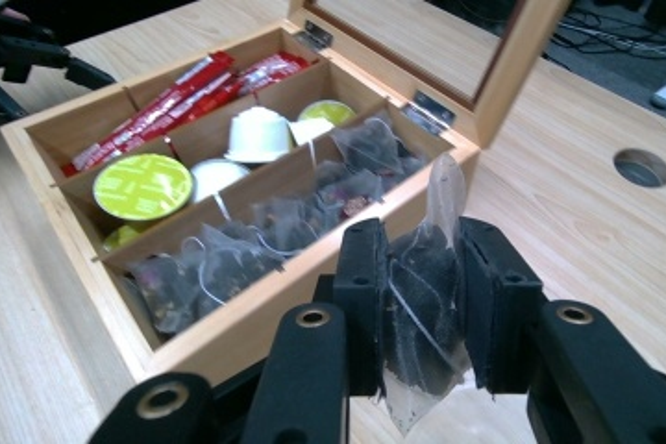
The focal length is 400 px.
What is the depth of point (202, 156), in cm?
29.4
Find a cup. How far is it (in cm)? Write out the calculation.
Position in the image: (261, 143)
Edge pixels: (230, 135), (289, 135)
Span in the image = 289 - 230 = 59 px
Actual span ≈ 4.1 cm
Depth = focal length · actual span / span in the image = 400 · 4.1 / 59 = 27.8 cm
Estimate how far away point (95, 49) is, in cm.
45.7
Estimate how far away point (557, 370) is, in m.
0.063
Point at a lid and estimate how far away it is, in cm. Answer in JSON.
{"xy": [143, 185], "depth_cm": 24.5}
